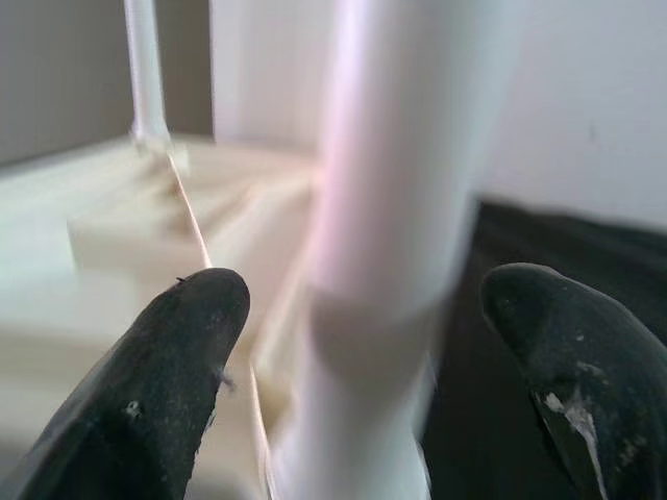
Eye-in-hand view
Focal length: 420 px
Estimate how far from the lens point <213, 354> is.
7.6cm.

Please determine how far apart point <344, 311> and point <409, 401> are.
3.0cm.

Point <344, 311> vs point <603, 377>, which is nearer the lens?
Point <603, 377>.

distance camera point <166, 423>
6.2cm.

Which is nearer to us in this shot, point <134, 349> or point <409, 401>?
Point <134, 349>.

